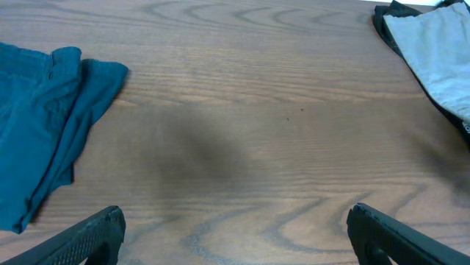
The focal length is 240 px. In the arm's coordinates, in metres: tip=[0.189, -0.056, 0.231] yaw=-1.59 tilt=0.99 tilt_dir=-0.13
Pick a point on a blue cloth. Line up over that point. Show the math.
Blue cloth: pixel (59, 90)
Going straight down, the gripper lands at: (200, 253)
Offset right in the image ≈ -0.208 m
Offset up in the image ≈ 0.186 m
Image right, in the arm's axes = (cos(yaw), sin(yaw)) = (cos(-1.59), sin(-1.59)) = (-0.019, -1.000)
Image up, in the arm's axes = (-sin(yaw), cos(yaw)) = (1.000, -0.019)
Move = offset right × image right + offset up × image up = -0.208 × (-0.019, -1.000) + 0.186 × (1.000, -0.019) = (0.190, 0.204) m
New position = tip + move = (0.189, -0.056) + (0.190, 0.204) = (0.379, 0.148) m
Distance to move = √(0.190² + 0.204²) = 0.279 m
Lined up to begin with (within 0.02 m)? 0.279 ≥ 0.02, so no
